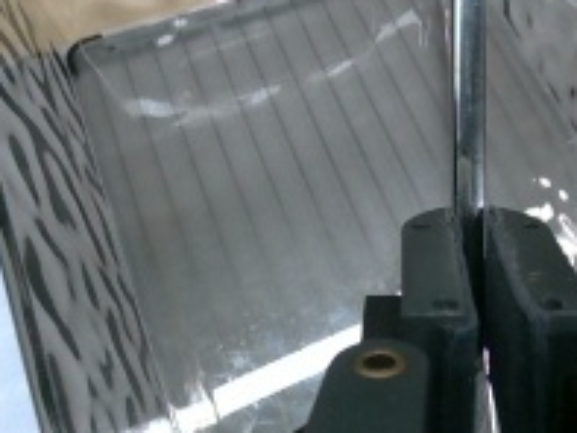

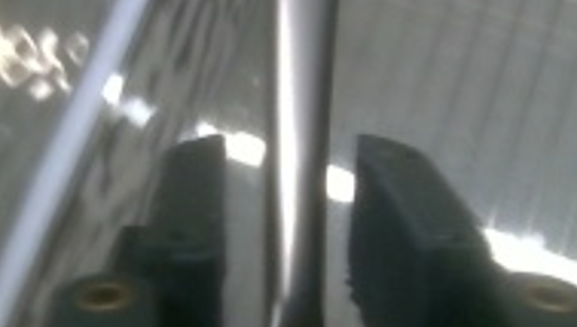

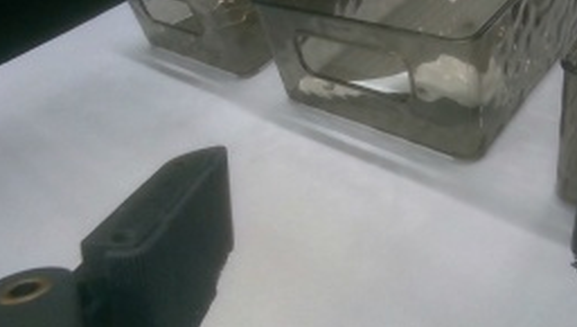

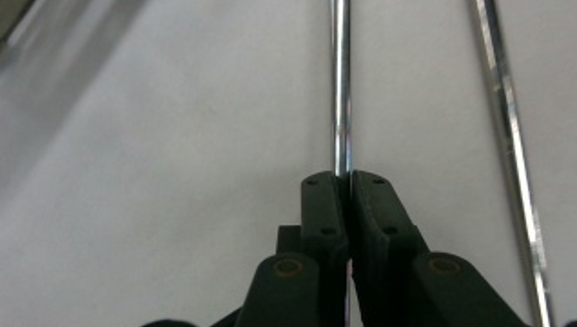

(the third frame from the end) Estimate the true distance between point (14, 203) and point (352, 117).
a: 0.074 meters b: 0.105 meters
b: 0.105 meters

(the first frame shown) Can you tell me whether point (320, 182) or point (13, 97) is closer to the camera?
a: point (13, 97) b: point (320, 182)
a: point (13, 97)

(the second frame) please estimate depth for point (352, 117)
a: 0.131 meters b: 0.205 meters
b: 0.205 meters

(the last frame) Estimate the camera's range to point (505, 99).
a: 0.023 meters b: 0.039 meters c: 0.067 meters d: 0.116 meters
d: 0.116 meters

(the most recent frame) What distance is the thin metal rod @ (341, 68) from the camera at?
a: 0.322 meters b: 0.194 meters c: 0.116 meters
c: 0.116 meters

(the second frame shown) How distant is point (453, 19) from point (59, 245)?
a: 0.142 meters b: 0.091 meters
a: 0.142 meters

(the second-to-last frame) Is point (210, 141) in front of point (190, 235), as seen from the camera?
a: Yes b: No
b: No

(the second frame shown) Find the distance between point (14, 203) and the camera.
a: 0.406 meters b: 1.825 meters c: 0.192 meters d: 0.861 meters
c: 0.192 meters

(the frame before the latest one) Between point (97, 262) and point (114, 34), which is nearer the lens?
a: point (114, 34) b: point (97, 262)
b: point (97, 262)

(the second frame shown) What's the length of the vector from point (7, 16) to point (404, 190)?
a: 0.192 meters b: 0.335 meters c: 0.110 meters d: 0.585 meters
c: 0.110 meters

